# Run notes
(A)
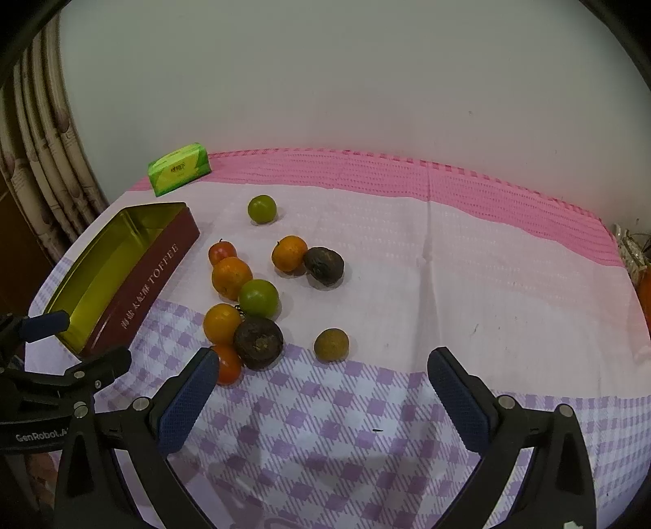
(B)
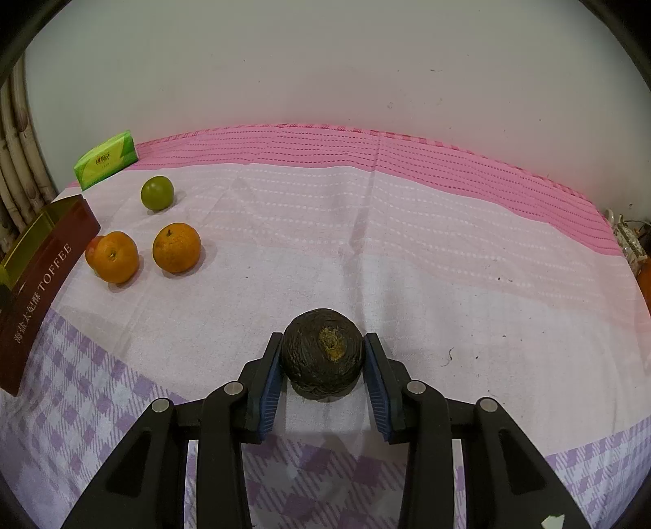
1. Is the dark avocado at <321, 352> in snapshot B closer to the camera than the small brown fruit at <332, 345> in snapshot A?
yes
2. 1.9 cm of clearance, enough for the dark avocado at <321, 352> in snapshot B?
no
